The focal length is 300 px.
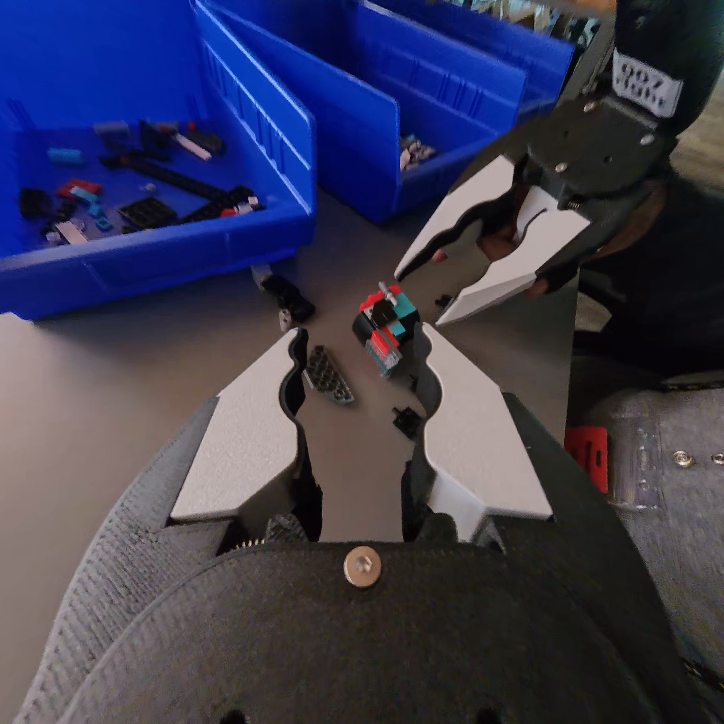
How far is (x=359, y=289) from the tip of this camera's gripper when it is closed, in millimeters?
116

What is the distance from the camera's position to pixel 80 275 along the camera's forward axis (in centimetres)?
17.8

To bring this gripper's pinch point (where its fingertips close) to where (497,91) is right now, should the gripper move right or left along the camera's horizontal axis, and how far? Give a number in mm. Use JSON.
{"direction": "right", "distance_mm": 148}

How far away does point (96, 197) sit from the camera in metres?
0.259

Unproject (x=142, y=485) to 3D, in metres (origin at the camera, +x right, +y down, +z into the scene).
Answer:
(-0.049, 0.027, 0.067)

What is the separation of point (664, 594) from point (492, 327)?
7.63 inches

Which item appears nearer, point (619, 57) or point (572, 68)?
point (619, 57)

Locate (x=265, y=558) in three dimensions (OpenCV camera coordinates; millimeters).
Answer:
(-16, 33, 51)

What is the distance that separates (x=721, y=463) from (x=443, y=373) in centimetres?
20.9

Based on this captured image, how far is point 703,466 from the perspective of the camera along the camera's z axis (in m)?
0.185

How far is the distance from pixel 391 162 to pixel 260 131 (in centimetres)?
11.0

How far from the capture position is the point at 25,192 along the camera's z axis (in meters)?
0.246

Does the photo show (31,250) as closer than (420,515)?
No

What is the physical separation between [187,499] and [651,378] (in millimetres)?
357

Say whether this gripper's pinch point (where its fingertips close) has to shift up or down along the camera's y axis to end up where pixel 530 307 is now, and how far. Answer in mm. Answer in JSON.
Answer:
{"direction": "up", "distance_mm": 33}

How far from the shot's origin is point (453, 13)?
0.490 meters

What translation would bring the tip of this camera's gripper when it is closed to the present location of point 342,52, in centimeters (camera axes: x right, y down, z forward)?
(-2.7, -41.9, 27.4)

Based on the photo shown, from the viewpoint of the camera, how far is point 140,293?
0.698 ft

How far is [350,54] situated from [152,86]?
264 millimetres

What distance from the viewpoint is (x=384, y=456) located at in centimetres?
18.5

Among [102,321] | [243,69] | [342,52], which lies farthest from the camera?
[342,52]

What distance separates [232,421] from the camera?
8.4 centimetres

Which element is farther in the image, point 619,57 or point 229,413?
point 619,57

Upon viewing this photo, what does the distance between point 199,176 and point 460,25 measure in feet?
1.693

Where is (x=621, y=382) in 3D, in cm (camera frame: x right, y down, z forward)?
(23.1, 1.9, 26.9)

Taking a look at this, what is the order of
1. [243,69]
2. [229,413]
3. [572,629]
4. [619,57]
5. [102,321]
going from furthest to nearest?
[243,69]
[102,321]
[619,57]
[229,413]
[572,629]

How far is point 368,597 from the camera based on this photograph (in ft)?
0.154
